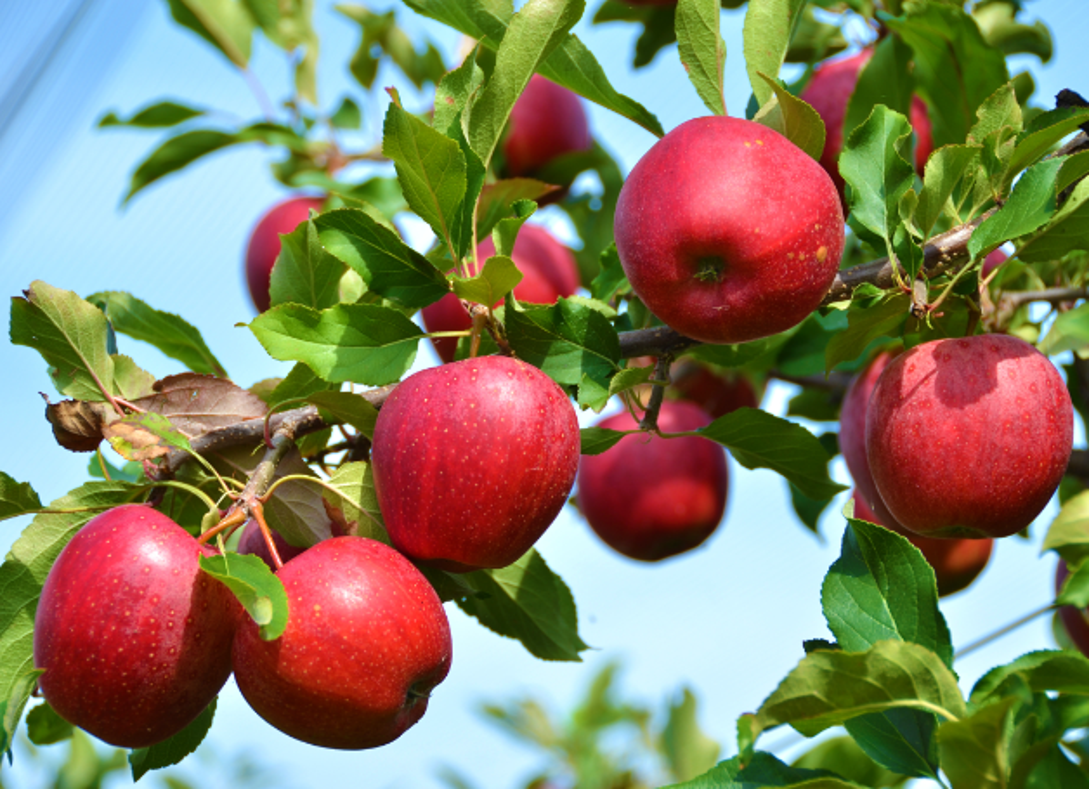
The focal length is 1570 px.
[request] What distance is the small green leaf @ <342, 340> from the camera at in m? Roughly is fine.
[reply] 0.57 m.
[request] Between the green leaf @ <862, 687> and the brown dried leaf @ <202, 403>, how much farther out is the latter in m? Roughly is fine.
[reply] 0.15 m.
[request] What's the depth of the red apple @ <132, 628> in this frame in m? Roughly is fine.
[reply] 0.52 m.
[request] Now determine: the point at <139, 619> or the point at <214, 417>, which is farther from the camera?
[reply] The point at <214, 417>.
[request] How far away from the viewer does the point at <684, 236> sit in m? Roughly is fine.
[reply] 0.54 m.
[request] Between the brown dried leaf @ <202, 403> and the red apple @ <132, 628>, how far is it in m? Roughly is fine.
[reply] 0.14 m.
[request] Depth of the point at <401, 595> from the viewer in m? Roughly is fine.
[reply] 0.53 m.
